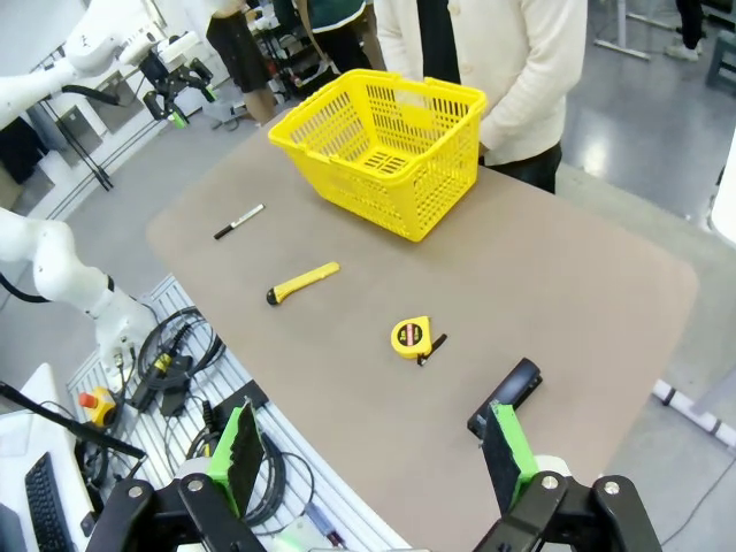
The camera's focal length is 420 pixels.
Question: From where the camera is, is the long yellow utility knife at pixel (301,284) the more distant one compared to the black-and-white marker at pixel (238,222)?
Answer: no

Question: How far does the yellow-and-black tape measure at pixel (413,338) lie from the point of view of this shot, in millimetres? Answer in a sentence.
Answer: The camera sees the yellow-and-black tape measure at pixel (413,338) at a depth of 607 millimetres.

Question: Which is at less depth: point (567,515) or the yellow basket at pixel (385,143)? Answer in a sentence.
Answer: Measured from the camera, the closer of point (567,515) and the yellow basket at pixel (385,143) is point (567,515).

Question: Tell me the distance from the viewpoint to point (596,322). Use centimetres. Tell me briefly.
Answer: Looking through the camera, point (596,322) is about 54.8 centimetres away.

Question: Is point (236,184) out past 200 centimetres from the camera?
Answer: no

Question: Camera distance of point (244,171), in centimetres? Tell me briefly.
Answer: The camera is separated from point (244,171) by 106.1 centimetres.

